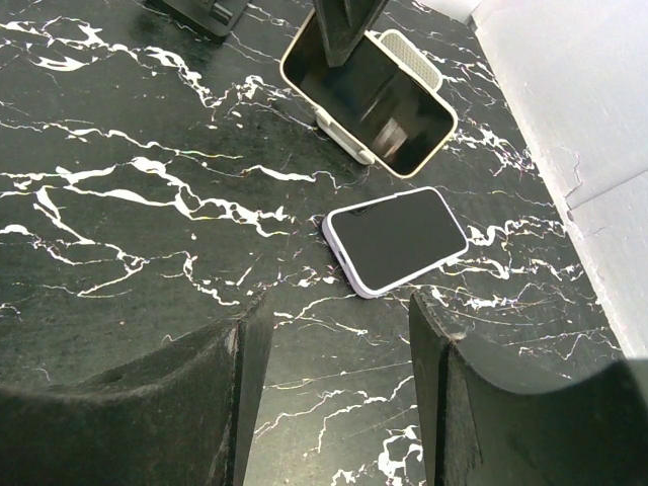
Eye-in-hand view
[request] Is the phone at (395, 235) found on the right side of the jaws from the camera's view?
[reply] Yes.
